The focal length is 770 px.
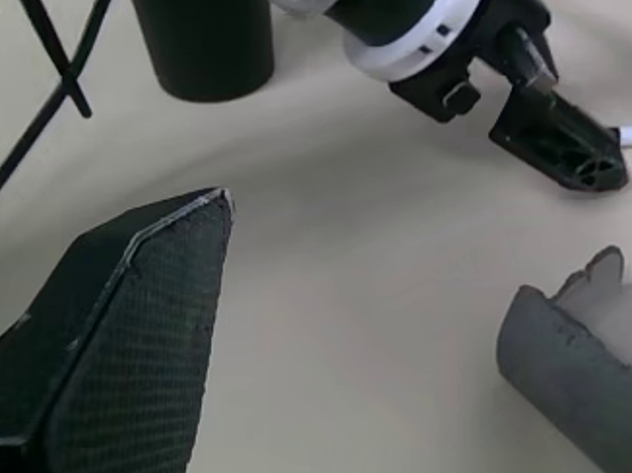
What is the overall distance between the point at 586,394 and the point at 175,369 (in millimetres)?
147

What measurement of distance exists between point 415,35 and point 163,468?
0.201 metres

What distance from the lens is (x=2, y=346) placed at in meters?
0.068

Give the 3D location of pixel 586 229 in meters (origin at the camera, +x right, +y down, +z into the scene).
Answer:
(0.101, -0.002, 0.279)

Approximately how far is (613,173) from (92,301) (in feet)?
0.845

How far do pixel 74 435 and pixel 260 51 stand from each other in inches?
12.77

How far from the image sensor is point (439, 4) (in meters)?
0.250

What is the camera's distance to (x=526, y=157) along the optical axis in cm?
28.9

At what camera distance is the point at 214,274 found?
0.098 m

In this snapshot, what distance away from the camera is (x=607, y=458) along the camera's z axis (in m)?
0.200

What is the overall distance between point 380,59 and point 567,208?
94mm

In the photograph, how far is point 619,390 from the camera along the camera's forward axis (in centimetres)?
19.1

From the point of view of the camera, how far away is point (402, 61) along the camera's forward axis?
260 mm

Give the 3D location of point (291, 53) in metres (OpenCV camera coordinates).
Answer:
(-0.012, -0.097, 0.406)

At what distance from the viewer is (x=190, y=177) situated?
1.079 feet

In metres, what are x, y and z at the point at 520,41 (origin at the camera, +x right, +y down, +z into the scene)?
(0.074, -0.071, 0.269)

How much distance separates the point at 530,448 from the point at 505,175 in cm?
12.8

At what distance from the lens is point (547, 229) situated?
0.282 metres
